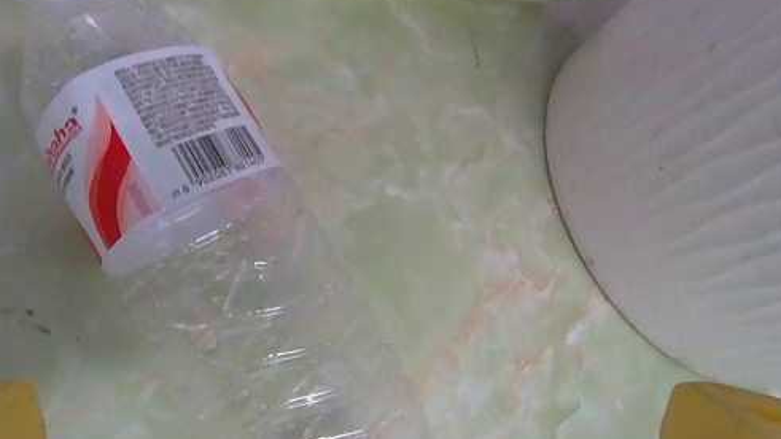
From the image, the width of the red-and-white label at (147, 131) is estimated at 6.2 cm.
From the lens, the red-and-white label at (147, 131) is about 18.1 cm away.
